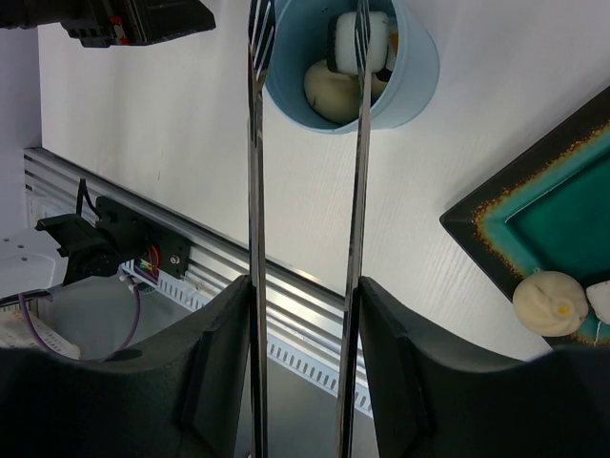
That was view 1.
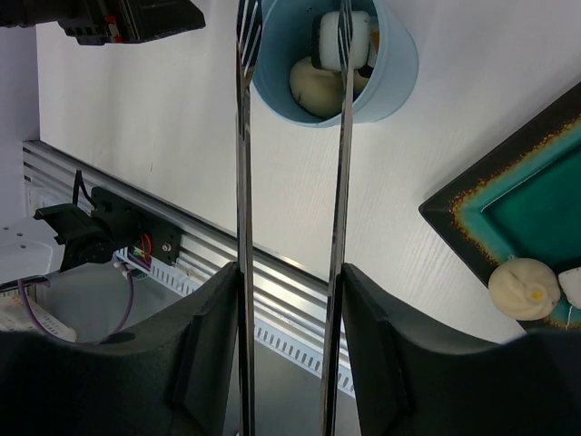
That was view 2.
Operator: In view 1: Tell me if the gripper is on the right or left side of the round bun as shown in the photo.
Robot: left
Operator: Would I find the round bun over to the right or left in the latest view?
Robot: right
